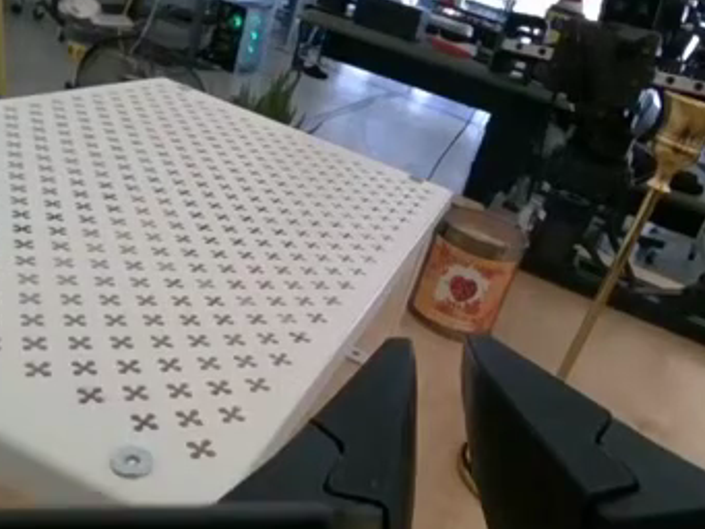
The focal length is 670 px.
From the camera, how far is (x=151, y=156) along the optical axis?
1.058 feet

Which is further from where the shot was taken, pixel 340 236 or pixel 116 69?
pixel 116 69

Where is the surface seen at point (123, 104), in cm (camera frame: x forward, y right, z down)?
(37.7, -12.9, -9.0)

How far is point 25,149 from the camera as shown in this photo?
0.286 meters

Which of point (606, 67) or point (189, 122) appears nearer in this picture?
point (189, 122)

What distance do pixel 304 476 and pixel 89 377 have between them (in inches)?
4.98

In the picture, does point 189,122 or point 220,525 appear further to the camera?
point 189,122

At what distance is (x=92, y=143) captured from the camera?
31.3 cm

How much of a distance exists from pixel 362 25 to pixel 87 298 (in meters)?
0.964

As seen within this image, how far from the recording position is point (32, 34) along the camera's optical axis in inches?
154.90

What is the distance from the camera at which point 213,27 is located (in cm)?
423.7

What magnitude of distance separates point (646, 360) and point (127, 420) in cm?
55.1

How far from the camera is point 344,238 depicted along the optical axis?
0.991 feet

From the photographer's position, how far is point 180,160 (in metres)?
0.328

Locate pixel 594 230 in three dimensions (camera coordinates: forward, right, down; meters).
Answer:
(0.739, 0.270, -0.038)

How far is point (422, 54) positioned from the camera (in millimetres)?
1032

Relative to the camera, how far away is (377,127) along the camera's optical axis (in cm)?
362.1

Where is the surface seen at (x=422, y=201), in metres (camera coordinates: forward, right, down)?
(0.382, 0.040, -0.036)

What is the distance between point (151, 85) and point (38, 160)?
159 millimetres

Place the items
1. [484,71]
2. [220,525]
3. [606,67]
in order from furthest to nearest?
1. [484,71]
2. [606,67]
3. [220,525]

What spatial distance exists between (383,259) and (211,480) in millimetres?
155

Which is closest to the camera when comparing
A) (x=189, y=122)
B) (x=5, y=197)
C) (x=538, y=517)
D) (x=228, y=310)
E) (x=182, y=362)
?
(x=538, y=517)

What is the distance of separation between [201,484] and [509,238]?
404 millimetres
